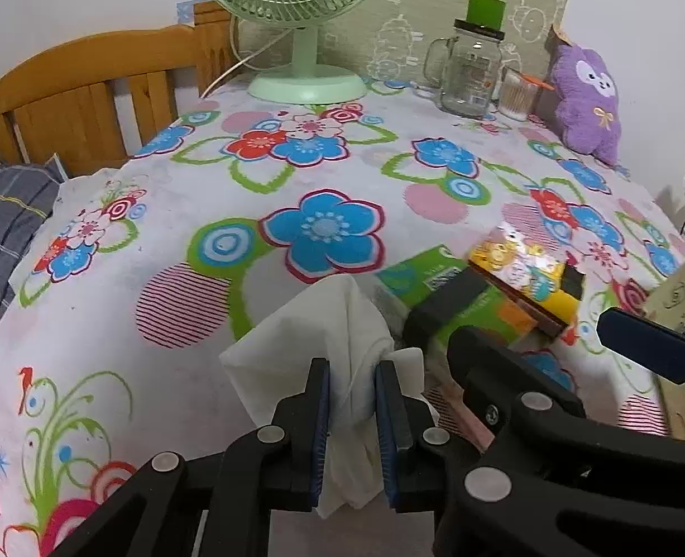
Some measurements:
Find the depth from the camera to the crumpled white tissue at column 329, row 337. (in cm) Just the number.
12.3
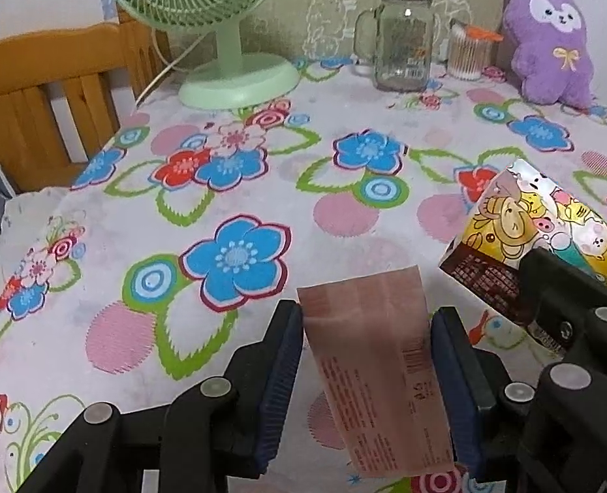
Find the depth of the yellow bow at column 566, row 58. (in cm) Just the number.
42.3
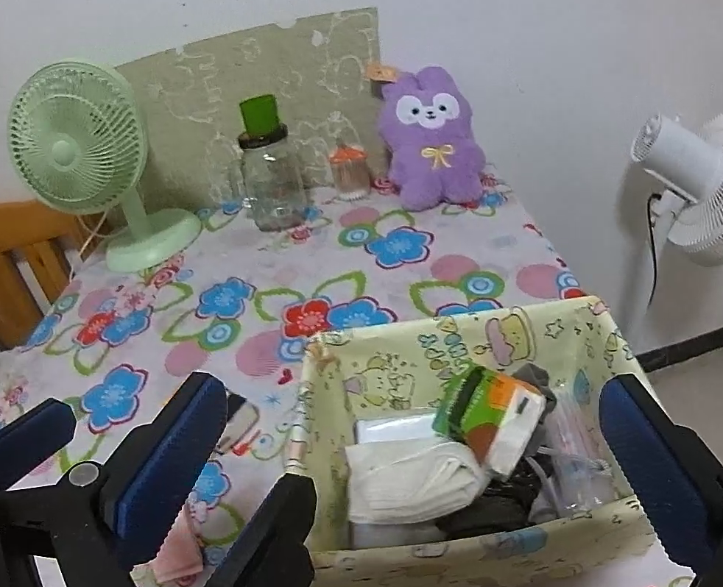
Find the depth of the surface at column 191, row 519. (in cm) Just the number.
29.9
